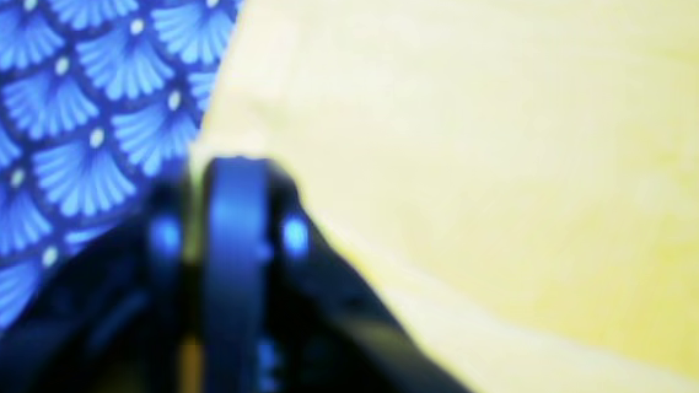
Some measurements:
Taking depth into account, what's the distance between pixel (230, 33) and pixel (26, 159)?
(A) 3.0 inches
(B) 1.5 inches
(A)
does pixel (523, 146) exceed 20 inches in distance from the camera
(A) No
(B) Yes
(A)
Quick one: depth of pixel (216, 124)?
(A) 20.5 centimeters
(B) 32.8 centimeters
(A)
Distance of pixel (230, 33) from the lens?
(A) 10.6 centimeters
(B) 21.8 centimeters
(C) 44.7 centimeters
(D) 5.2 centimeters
(B)
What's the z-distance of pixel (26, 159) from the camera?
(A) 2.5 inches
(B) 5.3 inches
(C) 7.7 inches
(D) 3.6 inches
(C)
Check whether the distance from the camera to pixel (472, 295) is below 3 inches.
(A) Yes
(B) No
(B)
